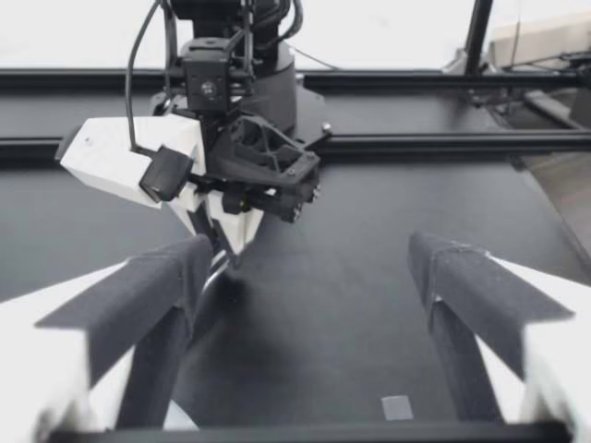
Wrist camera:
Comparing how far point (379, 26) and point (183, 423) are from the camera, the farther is point (379, 26).
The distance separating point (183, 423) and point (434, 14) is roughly 64 cm.
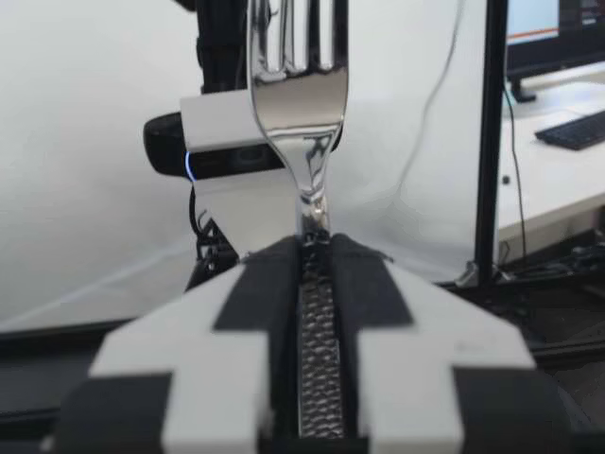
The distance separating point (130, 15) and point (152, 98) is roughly 10 cm.
